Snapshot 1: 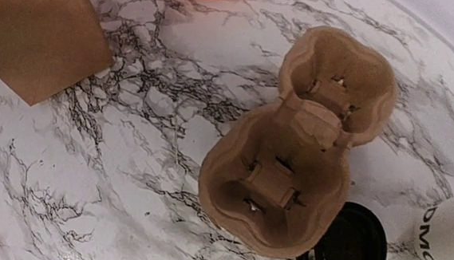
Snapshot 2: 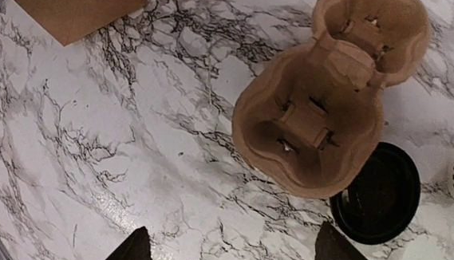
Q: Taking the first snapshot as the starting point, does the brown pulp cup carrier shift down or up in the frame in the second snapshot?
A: up
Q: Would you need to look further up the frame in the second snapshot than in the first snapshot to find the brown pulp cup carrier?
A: yes
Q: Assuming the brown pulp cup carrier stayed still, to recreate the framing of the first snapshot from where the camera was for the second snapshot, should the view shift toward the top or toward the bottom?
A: toward the top
